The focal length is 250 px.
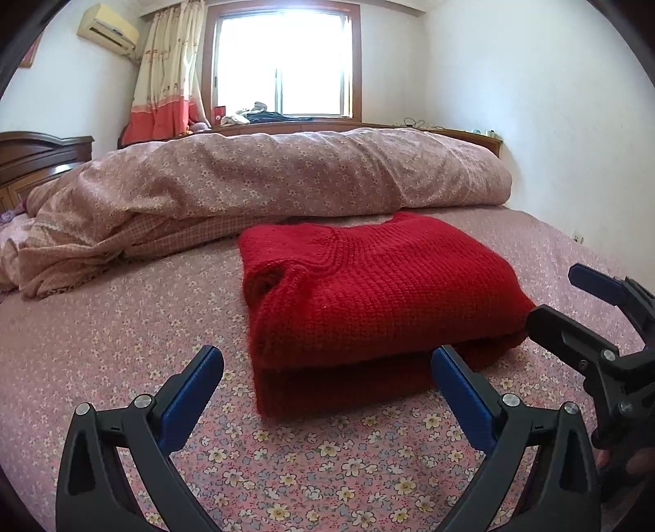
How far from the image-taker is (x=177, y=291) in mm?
265

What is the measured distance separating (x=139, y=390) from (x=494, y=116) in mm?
2375

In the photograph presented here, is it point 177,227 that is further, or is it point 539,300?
point 177,227

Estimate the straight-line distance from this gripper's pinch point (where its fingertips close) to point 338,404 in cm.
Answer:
4.7

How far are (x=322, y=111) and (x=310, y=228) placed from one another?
2.580 meters

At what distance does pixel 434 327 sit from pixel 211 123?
2.592 m

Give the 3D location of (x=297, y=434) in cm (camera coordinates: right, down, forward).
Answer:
(-1.9, 9.9, 13.3)

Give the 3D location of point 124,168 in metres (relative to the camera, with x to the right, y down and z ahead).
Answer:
(-0.369, -0.194, 0.313)

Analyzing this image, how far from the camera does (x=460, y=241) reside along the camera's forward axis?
18.8 centimetres

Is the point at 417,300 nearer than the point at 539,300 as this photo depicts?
Yes

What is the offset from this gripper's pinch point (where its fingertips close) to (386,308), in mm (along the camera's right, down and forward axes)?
(29, -18, -7)

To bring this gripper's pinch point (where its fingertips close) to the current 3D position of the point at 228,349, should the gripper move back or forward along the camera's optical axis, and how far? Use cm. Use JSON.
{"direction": "forward", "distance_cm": 6.7}

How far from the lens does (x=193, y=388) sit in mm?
77

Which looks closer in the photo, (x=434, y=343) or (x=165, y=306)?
(x=434, y=343)

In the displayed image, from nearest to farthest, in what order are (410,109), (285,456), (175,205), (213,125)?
(285,456) → (175,205) → (213,125) → (410,109)

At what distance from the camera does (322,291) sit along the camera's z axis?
0.439 feet

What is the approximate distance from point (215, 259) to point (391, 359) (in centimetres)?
28.0

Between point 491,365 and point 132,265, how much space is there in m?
0.487

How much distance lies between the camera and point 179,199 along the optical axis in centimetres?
31.0

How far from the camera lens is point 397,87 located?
207.4 centimetres

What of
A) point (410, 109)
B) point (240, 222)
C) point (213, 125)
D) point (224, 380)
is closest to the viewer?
point (224, 380)

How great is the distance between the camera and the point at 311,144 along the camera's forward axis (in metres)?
0.384

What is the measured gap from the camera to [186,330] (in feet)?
0.700

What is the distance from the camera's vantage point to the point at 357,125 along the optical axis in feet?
6.301

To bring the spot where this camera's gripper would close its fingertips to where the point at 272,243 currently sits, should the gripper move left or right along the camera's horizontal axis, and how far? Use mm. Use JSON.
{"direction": "left", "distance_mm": 39}

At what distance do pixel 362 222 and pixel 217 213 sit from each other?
249 mm

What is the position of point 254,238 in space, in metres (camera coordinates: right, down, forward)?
(-0.057, -0.029, 0.190)
